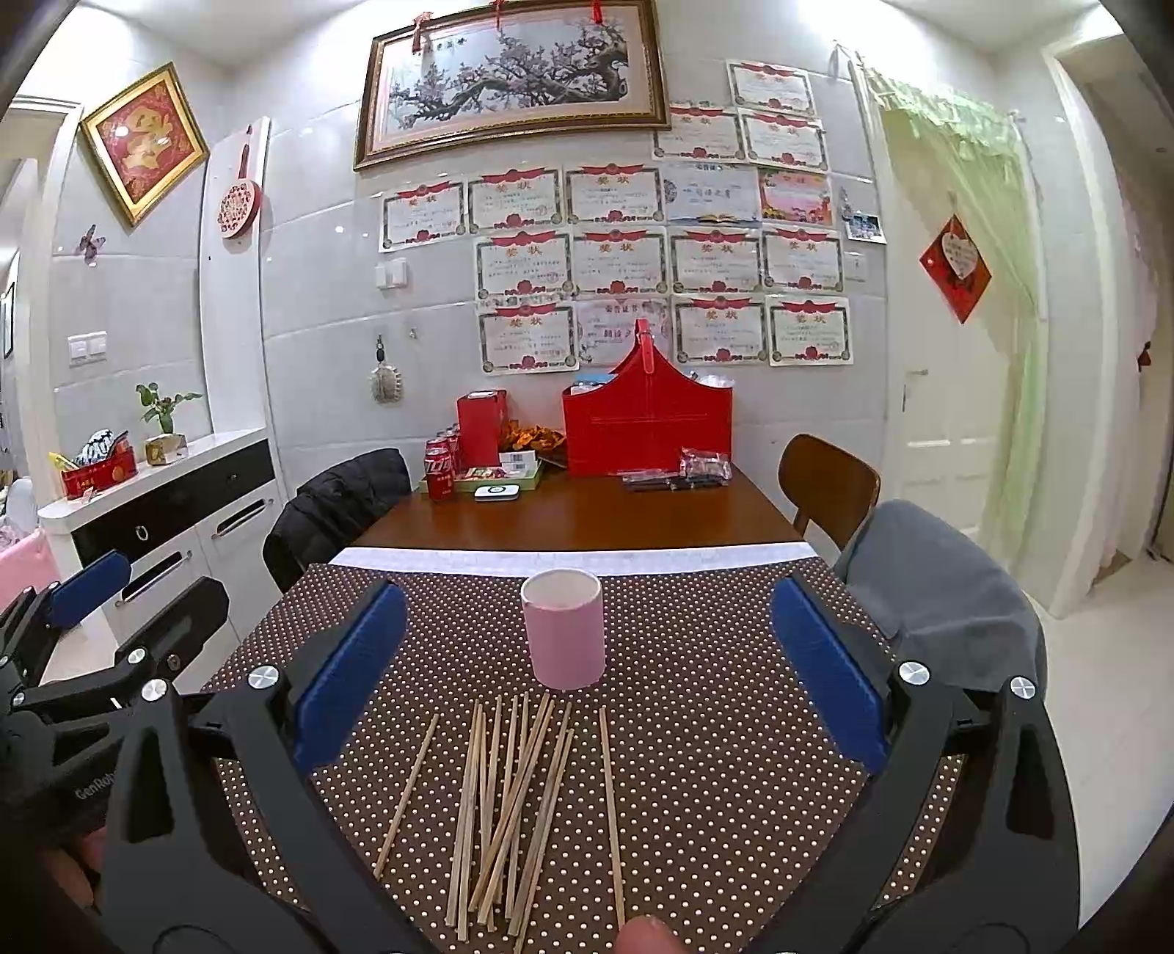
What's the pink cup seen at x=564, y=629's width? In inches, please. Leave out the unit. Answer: 3.0
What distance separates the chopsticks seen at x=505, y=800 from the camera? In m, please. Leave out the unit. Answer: 0.287
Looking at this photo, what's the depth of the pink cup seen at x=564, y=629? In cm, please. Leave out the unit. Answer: 40.8
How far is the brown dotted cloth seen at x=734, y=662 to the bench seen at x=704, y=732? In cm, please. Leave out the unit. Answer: 10.7
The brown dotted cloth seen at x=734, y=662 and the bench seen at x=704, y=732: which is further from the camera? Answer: brown dotted cloth
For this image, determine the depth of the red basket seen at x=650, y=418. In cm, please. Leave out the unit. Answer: 107.2
